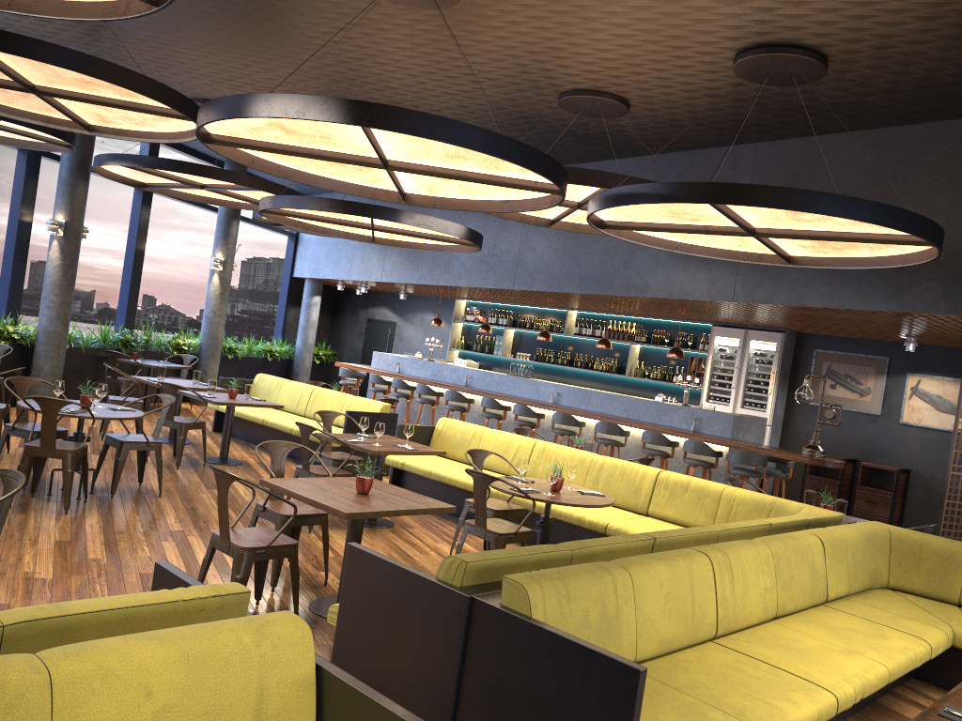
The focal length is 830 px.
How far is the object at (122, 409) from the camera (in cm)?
746.8
